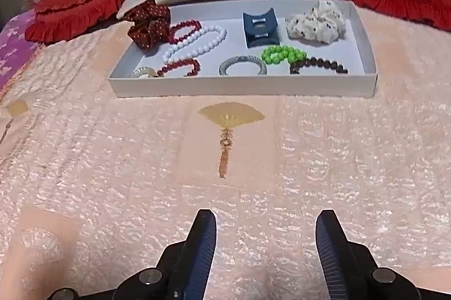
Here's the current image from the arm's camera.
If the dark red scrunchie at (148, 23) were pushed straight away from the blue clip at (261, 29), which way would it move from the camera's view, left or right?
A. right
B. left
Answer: B
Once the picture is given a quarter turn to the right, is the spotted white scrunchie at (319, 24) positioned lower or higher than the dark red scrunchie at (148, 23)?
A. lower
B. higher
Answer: A
